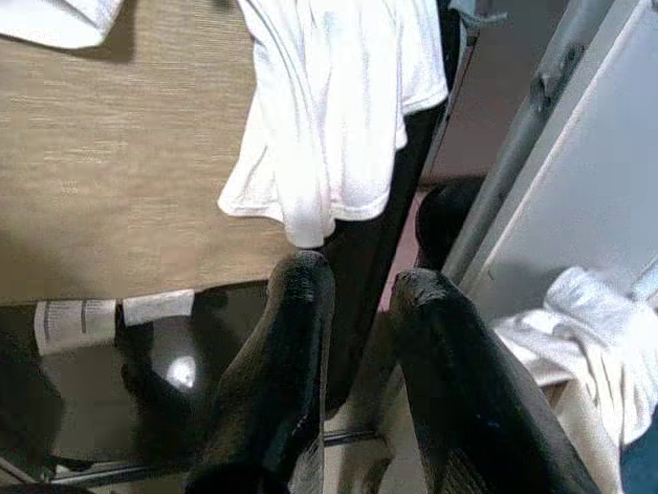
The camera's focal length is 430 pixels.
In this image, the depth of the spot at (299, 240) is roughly 36cm.
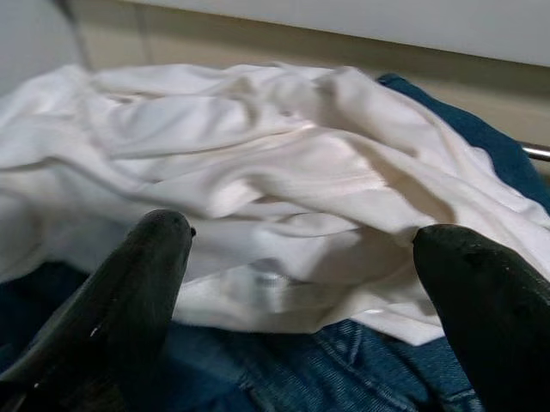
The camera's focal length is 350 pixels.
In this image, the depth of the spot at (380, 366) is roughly 13cm.
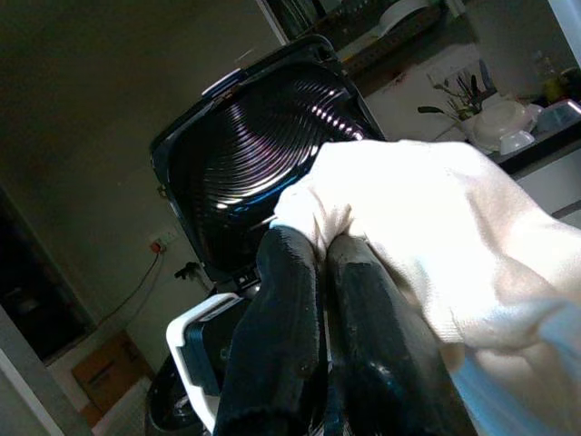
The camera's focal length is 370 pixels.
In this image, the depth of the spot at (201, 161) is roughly 92cm.
